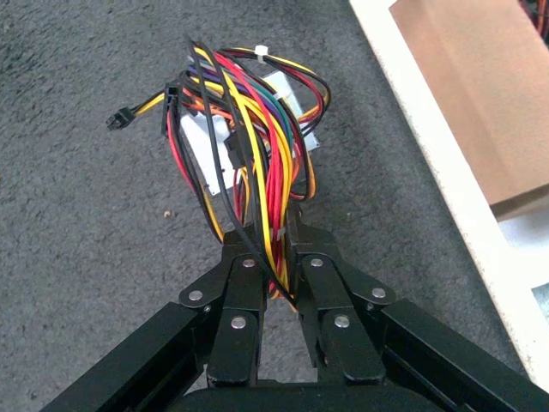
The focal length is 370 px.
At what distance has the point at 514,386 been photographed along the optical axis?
0.263ft

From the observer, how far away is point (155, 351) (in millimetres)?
85

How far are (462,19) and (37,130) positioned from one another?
542mm

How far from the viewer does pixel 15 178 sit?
19.05 inches

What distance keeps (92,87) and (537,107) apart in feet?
1.701

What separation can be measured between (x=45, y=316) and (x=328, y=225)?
14.18 inches

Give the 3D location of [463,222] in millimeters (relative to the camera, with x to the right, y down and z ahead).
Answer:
(163, 15, 333)

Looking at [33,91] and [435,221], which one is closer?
[435,221]

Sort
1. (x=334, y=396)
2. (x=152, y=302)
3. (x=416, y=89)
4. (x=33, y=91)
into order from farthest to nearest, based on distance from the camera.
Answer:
(x=33, y=91) > (x=152, y=302) > (x=416, y=89) > (x=334, y=396)

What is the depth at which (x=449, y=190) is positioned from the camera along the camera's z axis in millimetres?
340

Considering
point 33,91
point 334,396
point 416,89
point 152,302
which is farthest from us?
point 33,91

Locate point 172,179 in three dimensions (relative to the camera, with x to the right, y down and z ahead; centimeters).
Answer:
(-12.6, -3.2, 45.3)

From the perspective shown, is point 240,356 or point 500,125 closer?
point 240,356

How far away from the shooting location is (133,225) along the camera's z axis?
0.447 metres

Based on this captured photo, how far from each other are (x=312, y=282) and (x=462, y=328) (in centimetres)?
33.2

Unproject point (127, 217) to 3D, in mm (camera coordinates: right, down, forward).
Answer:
(-182, 14, 450)

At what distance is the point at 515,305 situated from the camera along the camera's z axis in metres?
0.313

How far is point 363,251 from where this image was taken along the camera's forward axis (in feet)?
1.329

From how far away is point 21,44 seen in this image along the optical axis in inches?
20.97

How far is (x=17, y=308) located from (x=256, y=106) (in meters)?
0.458

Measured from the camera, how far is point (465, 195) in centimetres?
33.5

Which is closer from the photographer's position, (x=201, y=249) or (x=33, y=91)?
(x=201, y=249)

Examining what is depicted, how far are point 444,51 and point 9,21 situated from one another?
0.616 metres
